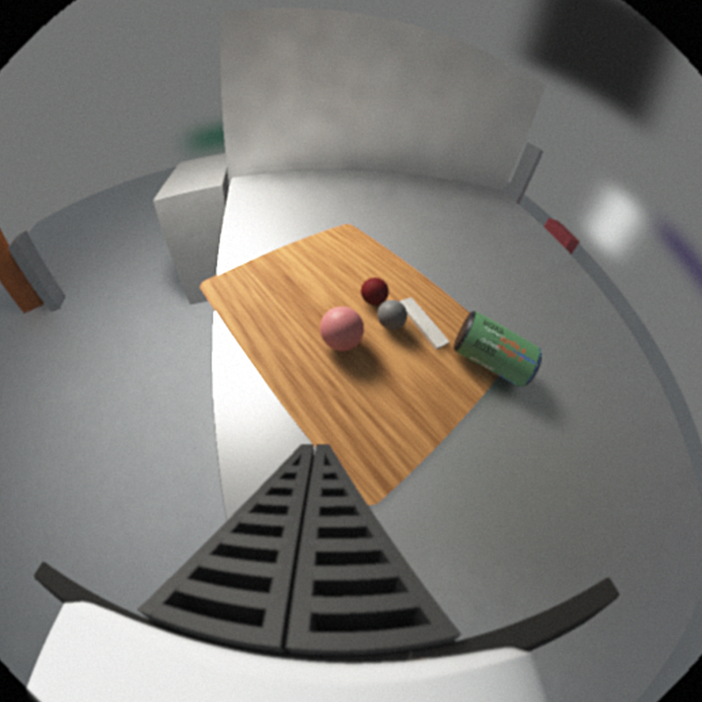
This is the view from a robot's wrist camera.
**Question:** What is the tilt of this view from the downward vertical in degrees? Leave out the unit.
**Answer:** 36

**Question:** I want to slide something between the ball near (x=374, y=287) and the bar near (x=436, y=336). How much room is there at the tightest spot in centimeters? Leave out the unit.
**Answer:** 2

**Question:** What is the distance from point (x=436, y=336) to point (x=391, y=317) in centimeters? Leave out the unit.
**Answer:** 8

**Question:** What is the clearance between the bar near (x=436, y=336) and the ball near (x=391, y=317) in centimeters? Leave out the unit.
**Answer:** 2

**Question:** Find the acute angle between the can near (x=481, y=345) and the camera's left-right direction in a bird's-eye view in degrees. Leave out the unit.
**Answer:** 28

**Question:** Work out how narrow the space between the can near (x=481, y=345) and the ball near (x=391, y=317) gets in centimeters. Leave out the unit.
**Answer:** 8

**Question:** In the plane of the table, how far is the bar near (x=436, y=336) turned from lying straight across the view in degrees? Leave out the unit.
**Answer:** 60

